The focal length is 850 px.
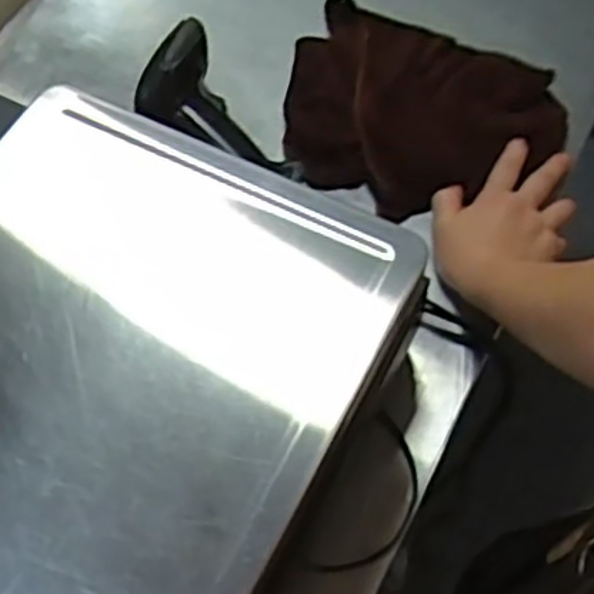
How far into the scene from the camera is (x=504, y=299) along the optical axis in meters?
0.539

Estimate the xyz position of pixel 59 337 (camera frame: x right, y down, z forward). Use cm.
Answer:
(-12.6, 2.1, 44.2)

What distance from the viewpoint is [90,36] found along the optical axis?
2.481ft

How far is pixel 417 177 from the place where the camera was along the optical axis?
64.1 cm

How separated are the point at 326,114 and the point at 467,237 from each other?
0.528 feet

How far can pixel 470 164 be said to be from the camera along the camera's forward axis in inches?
25.81

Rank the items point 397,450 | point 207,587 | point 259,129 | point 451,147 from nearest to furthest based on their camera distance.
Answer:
point 207,587
point 397,450
point 451,147
point 259,129

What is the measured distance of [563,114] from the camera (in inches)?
27.39

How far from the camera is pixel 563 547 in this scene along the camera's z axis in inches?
23.51

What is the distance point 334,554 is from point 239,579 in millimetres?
173

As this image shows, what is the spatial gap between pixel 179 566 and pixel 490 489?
0.870 metres

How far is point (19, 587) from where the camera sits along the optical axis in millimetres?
382

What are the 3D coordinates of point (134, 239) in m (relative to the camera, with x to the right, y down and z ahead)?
(-0.123, -0.044, 0.639)

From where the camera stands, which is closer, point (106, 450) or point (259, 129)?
point (106, 450)

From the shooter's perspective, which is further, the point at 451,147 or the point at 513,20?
the point at 513,20

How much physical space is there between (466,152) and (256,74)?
0.673ft

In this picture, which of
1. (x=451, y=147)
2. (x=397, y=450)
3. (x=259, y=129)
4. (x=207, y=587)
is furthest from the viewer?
(x=259, y=129)

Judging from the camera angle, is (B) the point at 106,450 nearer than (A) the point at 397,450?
Yes

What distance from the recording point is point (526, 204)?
0.644m

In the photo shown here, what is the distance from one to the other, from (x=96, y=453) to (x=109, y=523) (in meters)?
0.036

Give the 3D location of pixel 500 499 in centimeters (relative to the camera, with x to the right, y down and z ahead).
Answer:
(28.7, 28.6, 119.8)

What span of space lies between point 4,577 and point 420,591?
0.930m

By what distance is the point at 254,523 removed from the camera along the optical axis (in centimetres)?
39.6
